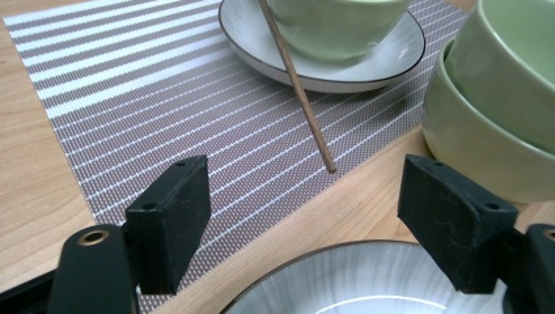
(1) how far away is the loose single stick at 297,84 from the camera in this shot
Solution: Estimated at 181 mm.
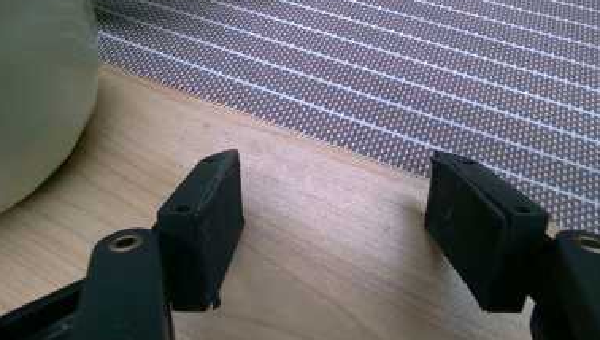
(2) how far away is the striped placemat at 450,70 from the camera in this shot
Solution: Estimated at 135 mm.
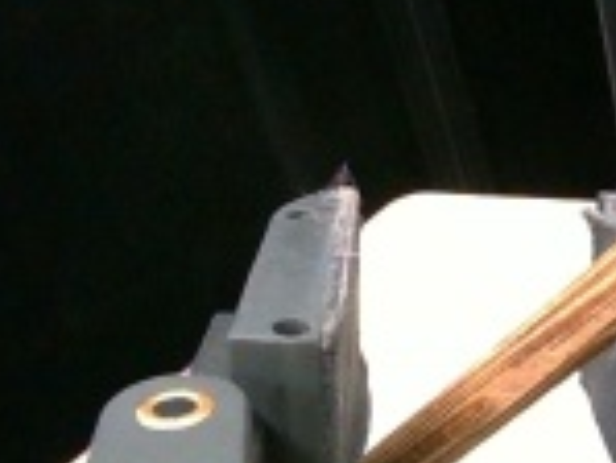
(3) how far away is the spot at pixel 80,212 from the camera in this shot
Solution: Estimated at 1185 mm.
